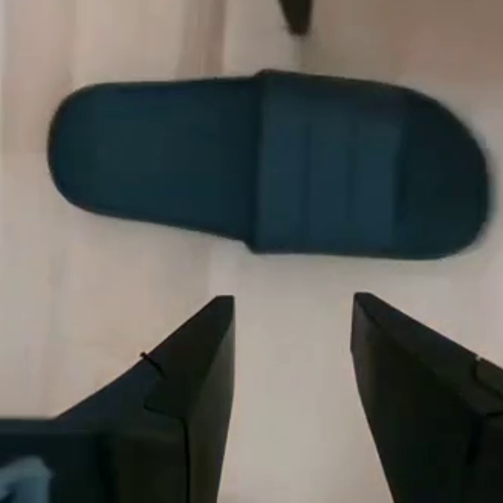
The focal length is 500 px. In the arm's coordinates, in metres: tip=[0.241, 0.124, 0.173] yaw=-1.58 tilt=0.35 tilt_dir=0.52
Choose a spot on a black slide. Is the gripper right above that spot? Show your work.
Black slide: pixel (288, 161)
Spot straight below the gripper: (316, 253)
Gap right in the picture ≈ -0.013 m
Gap up in the picture ≈ 0.045 m
Picture right, in the arm's axes = (cos(yaw), sin(yaw)) = (cos(-1.58), sin(-1.58)) = (-0.009, -1.000)
Picture up, in the arm's axes = (-sin(yaw), cos(yaw)) = (1.000, -0.009)
Move = gap right · picture right + gap up · picture up = -0.013 · (-0.009, -1.000) + 0.045 · (1.000, -0.009) = (0.045, 0.013) m
Goal = tip + move = (0.241, 0.124) + (0.045, 0.013) = (0.286, 0.137) m
Distance to move = √(0.045² + 0.013²) = 0.047 m
Lined up (within 0.02 m)? 0.047 ≥ 0.02, so no
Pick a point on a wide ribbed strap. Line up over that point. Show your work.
Wide ribbed strap: pixel (331, 118)
Spot straight below the gripper: (316, 253)
Gap right in the picture ≈ 0.006 m
Gap up in the picture ≈ 0.065 m
Picture right, in the arm's axes = (cos(yaw), sin(yaw)) = (cos(-1.58), sin(-1.58)) = (-0.009, -1.000)
Picture up, in the arm's axes = (-sin(yaw), cos(yaw)) = (1.000, -0.009)
Move = gap right · picture right + gap up · picture up = 0.006 · (-0.009, -1.000) + 0.065 · (1.000, -0.009) = (0.065, -0.007) m
Goal = tip + move = (0.241, 0.124) + (0.065, -0.007) = (0.306, 0.117) m
Distance to move = √(0.065² + (-0.007)²) = 0.065 m
Lined up already (within 0.02 m)? 0.065 ≥ 0.02, so no
